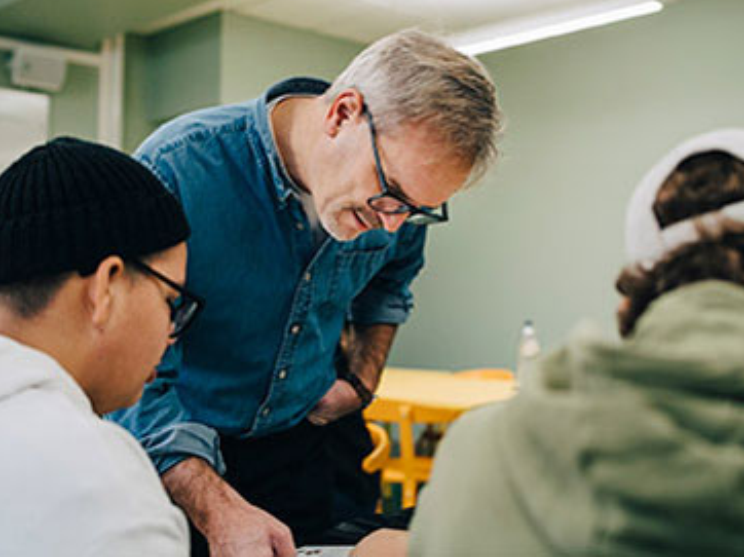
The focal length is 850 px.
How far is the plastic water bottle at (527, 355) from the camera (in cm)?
482.6
